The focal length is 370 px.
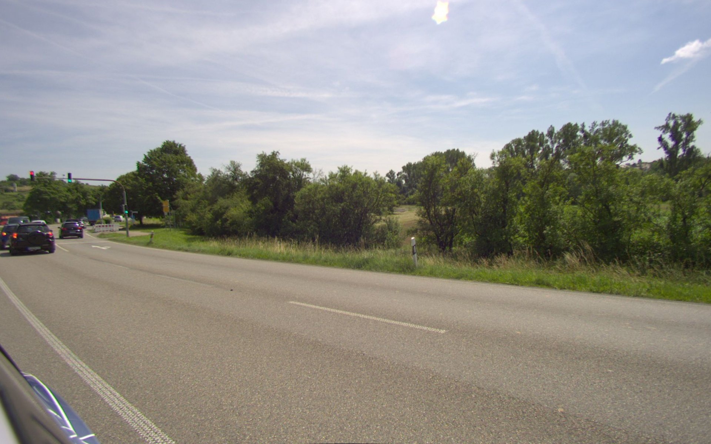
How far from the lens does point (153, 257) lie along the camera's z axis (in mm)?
17179

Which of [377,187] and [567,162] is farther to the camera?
[377,187]

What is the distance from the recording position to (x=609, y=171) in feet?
45.7

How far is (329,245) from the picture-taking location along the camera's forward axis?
24030mm

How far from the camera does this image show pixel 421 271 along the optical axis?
10.4 metres

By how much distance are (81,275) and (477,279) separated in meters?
11.6

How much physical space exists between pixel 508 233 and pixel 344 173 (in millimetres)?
11586

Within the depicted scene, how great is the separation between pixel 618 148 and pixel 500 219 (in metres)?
5.32

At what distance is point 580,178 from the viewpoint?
14646 mm

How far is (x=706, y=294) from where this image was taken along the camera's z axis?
22.1ft

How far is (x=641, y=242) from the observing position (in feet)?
45.5

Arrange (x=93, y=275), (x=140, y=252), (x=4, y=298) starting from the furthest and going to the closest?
(x=140, y=252) → (x=93, y=275) → (x=4, y=298)

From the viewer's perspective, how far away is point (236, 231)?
34436 millimetres

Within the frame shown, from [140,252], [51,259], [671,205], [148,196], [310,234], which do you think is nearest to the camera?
[671,205]

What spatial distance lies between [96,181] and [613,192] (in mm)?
40769

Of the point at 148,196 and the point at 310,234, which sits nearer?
the point at 310,234

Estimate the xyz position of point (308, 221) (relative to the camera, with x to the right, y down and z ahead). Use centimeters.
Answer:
(-285, 3, 2527)

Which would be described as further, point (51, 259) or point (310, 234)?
point (310, 234)

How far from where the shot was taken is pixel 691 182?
1183cm

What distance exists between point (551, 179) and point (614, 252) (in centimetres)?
370

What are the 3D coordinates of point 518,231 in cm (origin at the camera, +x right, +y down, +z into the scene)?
(766, 48, 1679)

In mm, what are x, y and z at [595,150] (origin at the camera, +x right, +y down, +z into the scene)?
(9316, -2612, 14028)

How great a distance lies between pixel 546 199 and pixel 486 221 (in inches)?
109
